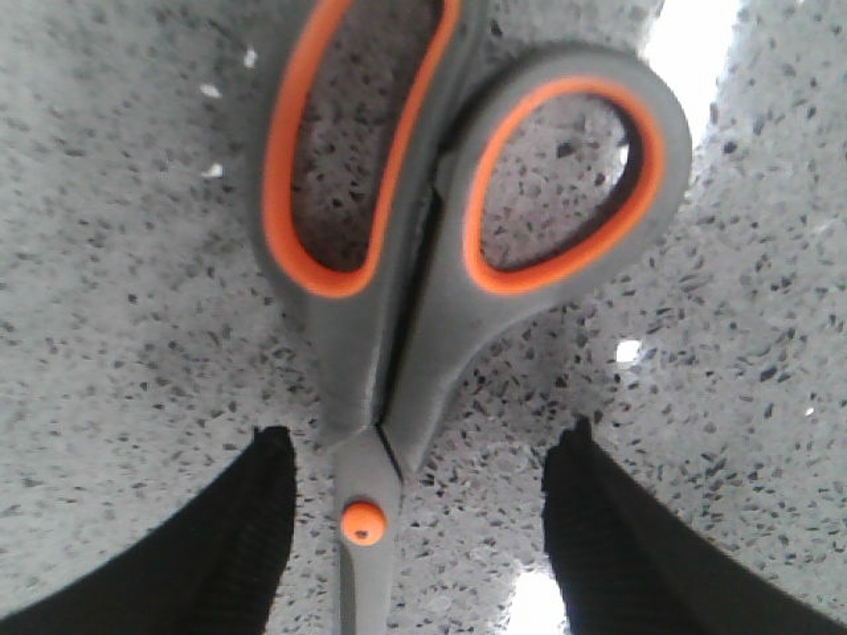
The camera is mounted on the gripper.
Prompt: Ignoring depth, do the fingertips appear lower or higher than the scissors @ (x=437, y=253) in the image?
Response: lower

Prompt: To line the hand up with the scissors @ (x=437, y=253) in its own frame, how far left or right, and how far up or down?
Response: right: 0.1 inches and up: 1.4 inches

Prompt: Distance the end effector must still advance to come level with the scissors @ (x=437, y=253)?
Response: 0.9 inches

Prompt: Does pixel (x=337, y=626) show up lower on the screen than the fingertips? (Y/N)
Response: Y

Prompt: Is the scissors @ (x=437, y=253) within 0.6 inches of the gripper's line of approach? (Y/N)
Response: N

